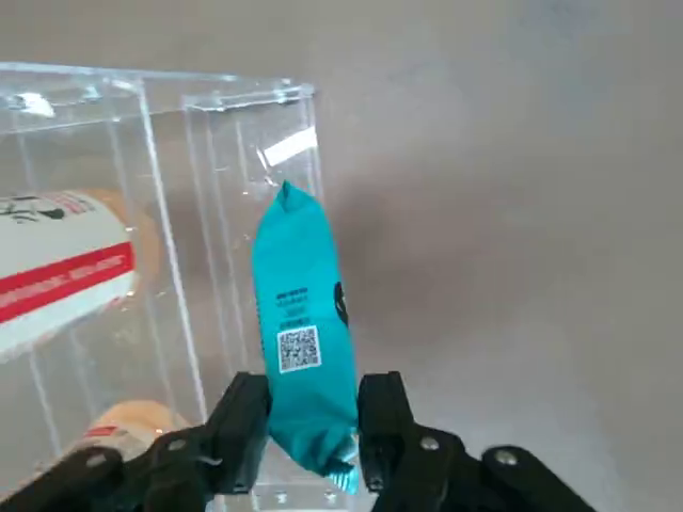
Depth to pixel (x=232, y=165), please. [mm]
Relative to the camera, pixel (x=232, y=165) sits at a depth of 286 millimetres.
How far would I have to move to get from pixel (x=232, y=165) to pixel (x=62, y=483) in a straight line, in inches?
The distance of pixel (x=232, y=165) from pixel (x=62, y=483) is about 9.2 inches.
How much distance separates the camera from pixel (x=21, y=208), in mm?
Pixel (x=21, y=208) lies at roughly 160 millimetres from the camera.
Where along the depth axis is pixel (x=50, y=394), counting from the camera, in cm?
In this image, the depth of pixel (x=50, y=394) is roughly 34.1 centimetres.
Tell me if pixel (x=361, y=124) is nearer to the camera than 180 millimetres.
No.
